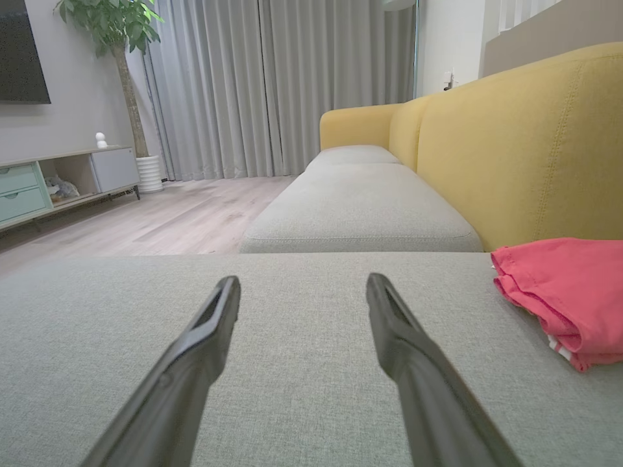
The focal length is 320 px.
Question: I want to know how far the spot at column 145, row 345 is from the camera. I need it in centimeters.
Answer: 29.3

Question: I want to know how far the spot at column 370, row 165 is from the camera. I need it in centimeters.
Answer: 147.3

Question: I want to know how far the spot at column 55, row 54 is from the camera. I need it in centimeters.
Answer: 249.1

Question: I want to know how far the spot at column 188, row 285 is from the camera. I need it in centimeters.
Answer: 40.4

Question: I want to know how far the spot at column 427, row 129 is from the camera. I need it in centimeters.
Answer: 139.8

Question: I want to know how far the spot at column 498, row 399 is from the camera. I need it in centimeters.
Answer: 22.0

